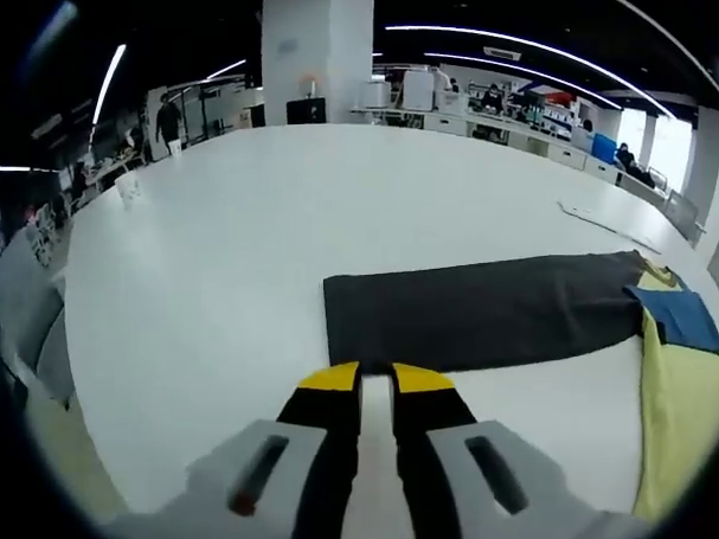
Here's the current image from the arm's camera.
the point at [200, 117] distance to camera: 159.3 inches.
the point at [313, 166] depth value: 20.8 inches.
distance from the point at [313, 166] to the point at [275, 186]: 4.8 inches.
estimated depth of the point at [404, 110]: 79.1 inches.
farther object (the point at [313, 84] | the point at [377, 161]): The point at [313, 84].
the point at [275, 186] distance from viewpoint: 17.7 inches.
